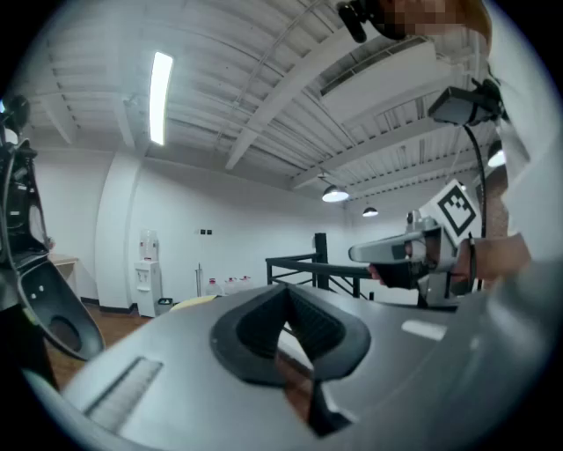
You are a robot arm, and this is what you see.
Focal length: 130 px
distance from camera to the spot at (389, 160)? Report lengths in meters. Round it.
It's about 2.5 m away.
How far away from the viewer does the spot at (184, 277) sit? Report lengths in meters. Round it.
The depth is 1.8 m.
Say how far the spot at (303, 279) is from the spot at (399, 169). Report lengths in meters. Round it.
Roughly 4.1 m in a straight line.
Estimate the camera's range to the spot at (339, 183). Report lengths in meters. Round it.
Around 4.0 m.
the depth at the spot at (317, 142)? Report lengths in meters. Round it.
About 2.2 m.
